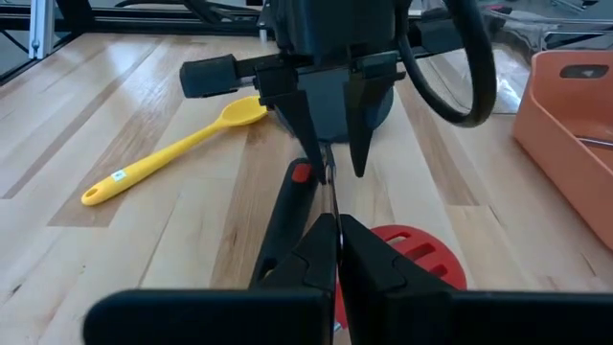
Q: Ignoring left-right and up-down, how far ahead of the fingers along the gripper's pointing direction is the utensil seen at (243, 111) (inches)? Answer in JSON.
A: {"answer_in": 9.3}
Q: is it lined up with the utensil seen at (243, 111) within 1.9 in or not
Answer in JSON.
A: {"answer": false}
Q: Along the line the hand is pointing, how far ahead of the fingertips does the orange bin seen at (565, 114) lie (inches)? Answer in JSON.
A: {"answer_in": 9.4}
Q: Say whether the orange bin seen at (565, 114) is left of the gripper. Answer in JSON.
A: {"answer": false}
